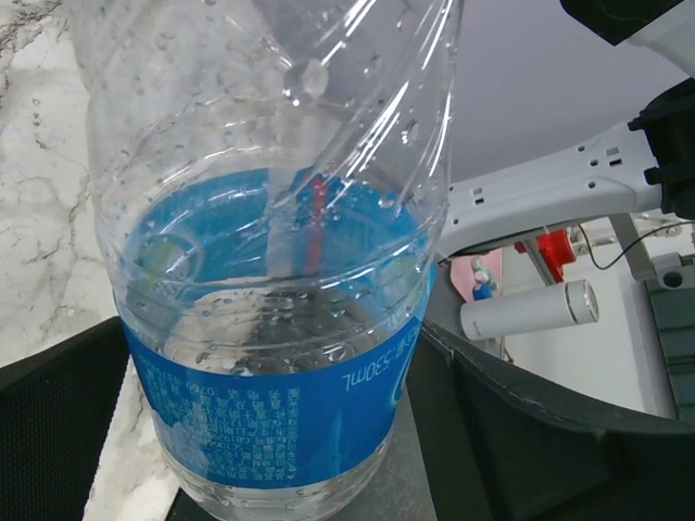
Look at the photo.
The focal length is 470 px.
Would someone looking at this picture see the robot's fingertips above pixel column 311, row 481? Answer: Yes.
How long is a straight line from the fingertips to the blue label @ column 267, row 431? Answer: The fingertips are 6.8 centimetres from the blue label @ column 267, row 431.
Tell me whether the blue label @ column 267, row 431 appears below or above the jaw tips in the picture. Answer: In the picture, the blue label @ column 267, row 431 is below the jaw tips.
